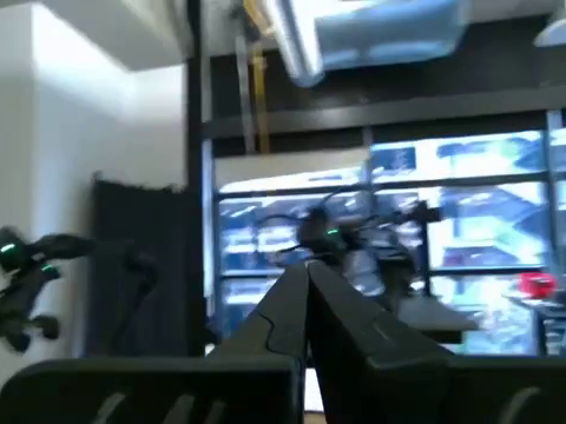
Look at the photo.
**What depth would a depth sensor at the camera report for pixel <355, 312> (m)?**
About 0.07 m from the camera.

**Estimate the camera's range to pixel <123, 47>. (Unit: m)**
Roughly 3.92 m from the viewpoint.

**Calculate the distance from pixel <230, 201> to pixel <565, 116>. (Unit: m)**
My estimate is 3.40 m.

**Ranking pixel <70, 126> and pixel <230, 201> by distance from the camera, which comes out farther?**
Pixel <230, 201> is further away.

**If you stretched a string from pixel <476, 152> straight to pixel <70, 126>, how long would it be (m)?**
Somewhere around 3.90 m.

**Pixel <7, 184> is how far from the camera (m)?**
It's about 3.00 m away.

